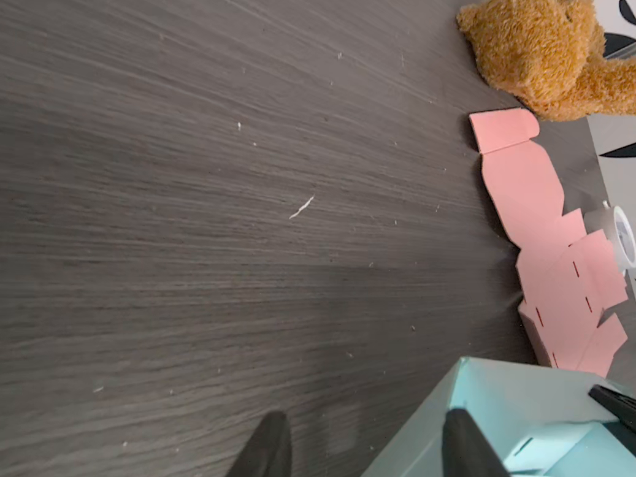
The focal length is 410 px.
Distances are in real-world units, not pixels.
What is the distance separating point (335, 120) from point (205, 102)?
9.4cm

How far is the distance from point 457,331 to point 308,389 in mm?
145

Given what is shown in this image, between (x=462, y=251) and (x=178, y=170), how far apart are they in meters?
0.24

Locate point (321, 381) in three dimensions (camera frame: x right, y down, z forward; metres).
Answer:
(0.004, 0.071, 0.233)

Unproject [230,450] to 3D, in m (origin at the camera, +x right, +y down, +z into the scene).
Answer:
(-0.037, 0.087, 0.197)

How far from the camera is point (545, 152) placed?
0.51 meters

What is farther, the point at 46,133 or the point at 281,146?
the point at 281,146

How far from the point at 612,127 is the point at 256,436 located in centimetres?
90.1

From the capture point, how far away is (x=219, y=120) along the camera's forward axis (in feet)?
0.74

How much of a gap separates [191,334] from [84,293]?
4.5cm

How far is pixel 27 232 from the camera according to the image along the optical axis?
6.59 inches

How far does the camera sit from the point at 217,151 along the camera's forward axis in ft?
0.73

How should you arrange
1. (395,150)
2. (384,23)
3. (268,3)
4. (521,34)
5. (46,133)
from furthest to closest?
(521,34)
(384,23)
(395,150)
(268,3)
(46,133)

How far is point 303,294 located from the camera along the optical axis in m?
0.24

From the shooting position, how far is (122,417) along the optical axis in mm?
175

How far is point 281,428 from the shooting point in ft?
0.30

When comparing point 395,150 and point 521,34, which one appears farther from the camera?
point 521,34

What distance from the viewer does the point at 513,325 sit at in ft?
1.22

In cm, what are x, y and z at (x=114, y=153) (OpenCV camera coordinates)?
(-8.8, -3.6, 19.1)

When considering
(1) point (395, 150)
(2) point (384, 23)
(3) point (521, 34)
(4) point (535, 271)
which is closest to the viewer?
(1) point (395, 150)

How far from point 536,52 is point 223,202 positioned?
34.0cm

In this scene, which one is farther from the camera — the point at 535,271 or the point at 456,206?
the point at 535,271

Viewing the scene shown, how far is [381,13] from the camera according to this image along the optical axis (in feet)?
1.14
